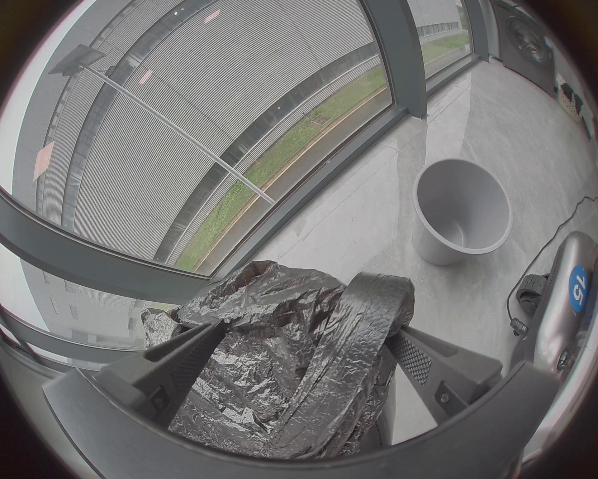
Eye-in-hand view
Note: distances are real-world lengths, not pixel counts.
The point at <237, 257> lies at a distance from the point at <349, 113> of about 0.846 m.
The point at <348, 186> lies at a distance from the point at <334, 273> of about 0.367 m.
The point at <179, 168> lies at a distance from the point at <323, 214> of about 0.559 m.
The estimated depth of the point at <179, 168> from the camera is 0.420 m.
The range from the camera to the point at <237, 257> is 0.777 m.
